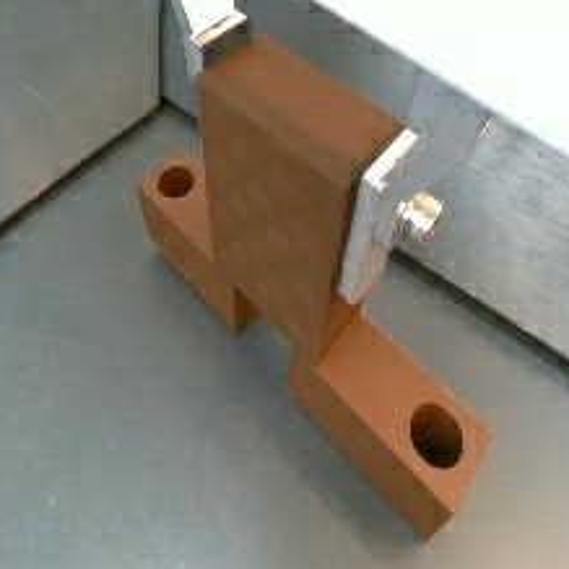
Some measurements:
the camera and the spot at pixel (x=471, y=229) less than 10 centimeters apart?
no
The spot at pixel (x=370, y=48) — depth?
about 23.8 centimeters
What's the distance from my viewpoint to the spot at pixel (x=250, y=523)?
about 16.1 centimeters
In this photo, does the spot at pixel (x=271, y=177) lie less than 30 centimeters from the point the shot was taken from?
yes
